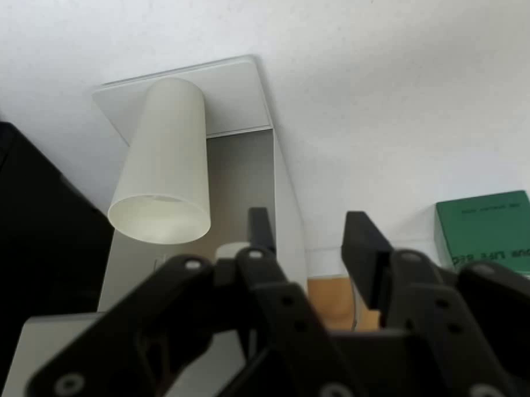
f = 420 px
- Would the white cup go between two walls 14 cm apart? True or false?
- true
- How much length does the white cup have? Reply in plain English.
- That's around 16.3 cm.
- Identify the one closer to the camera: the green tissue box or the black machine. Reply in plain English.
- Pretty sure it's the black machine.
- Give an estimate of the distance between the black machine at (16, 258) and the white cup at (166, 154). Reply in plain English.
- 26.0 cm or so.
